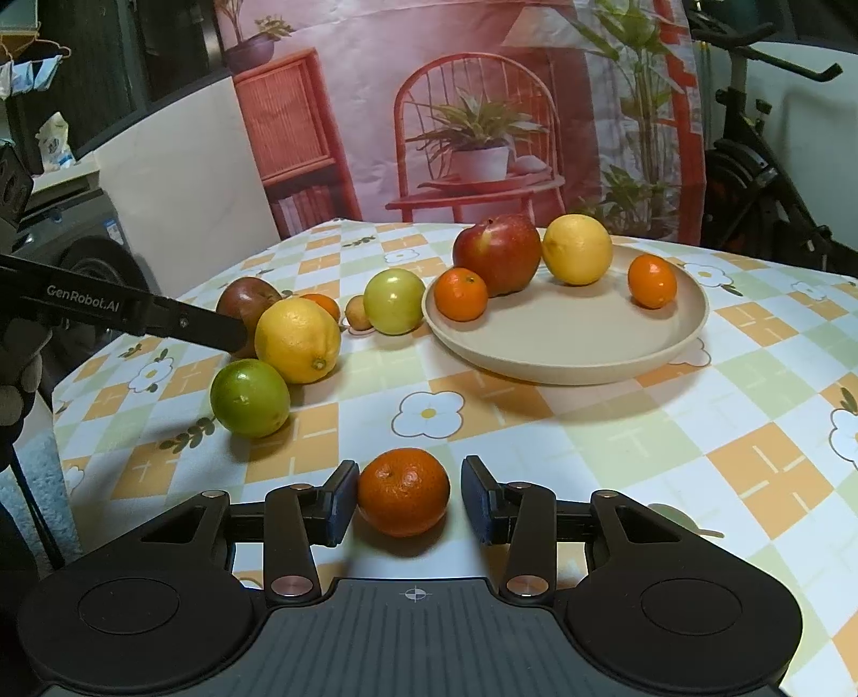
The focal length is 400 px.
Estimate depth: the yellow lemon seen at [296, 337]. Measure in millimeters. 229 millimeters
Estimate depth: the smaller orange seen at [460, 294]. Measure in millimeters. 260 millimeters
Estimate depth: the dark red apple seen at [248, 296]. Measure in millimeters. 281 millimeters
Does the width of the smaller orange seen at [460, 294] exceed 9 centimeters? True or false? false
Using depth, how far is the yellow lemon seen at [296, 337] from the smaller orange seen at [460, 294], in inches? 4.3 inches
